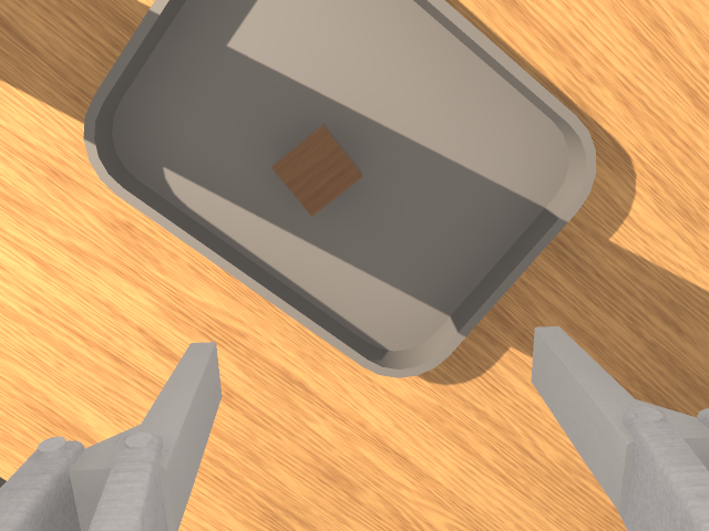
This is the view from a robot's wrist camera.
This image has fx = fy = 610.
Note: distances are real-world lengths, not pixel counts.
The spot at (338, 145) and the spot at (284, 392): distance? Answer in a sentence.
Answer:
Going straight from the spot at (338, 145) to the spot at (284, 392) covers 16 centimeters.
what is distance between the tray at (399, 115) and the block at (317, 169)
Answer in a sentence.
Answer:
The 3D distance between the tray at (399, 115) and the block at (317, 169) comes to 6 centimeters.
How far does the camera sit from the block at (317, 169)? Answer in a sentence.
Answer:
From the look of it, the block at (317, 169) is 33 centimeters from the camera.
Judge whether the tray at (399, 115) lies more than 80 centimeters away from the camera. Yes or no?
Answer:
no
